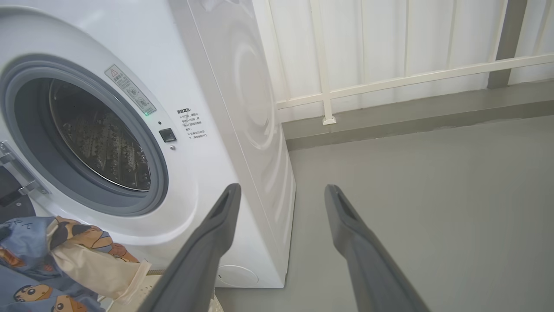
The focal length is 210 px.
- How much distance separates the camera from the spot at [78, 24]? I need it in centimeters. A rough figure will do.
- 25 centimeters
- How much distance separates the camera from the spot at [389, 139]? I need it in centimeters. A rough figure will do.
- 98 centimeters
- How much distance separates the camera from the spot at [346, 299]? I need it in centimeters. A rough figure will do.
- 45 centimeters
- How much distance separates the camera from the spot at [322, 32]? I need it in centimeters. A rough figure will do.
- 92 centimeters
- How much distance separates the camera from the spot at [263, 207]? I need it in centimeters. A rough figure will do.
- 43 centimeters
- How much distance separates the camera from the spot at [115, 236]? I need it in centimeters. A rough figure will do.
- 49 centimeters
